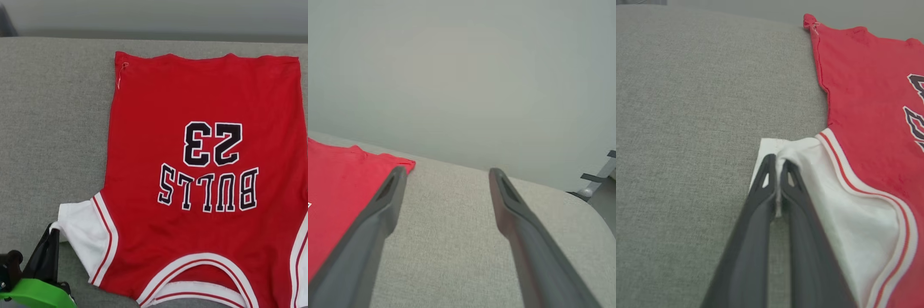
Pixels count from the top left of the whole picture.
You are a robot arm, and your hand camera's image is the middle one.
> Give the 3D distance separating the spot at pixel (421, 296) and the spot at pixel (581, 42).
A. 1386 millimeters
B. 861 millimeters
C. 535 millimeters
C. 535 millimeters
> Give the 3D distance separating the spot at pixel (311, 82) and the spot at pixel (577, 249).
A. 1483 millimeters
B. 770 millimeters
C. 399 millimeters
B. 770 millimeters
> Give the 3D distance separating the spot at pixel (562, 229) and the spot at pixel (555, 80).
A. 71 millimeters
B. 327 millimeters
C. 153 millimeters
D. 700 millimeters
B. 327 millimeters
